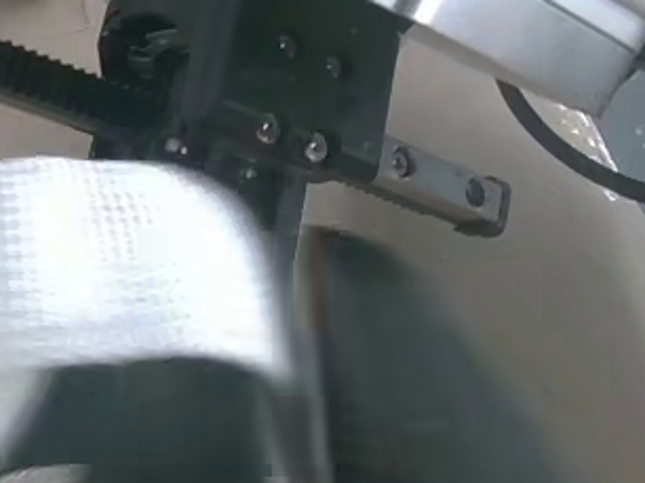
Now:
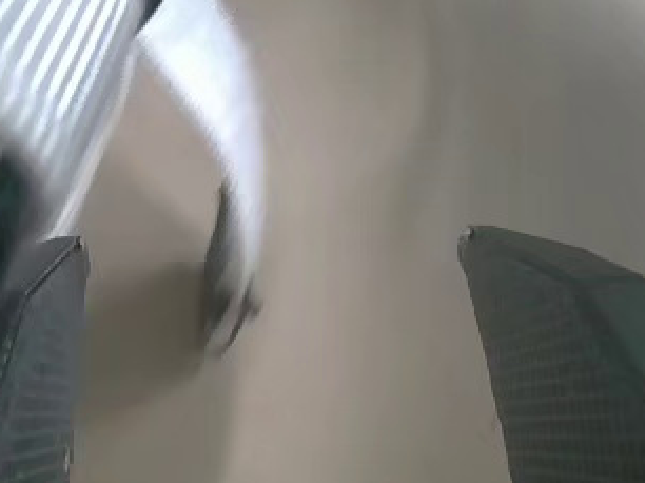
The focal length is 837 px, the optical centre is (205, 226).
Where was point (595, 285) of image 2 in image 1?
on the gripper
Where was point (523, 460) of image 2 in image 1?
on the gripper
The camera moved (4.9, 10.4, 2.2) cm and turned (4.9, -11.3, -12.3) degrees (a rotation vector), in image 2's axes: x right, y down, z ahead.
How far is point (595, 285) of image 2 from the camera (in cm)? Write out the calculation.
Same point in image 1: it moves with the camera, so can't triangulate
Estimated depth ≈ 7.5 cm
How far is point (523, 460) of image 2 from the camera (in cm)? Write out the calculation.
Same point in image 1: it moves with the camera, so can't triangulate
Estimated depth ≈ 8.6 cm
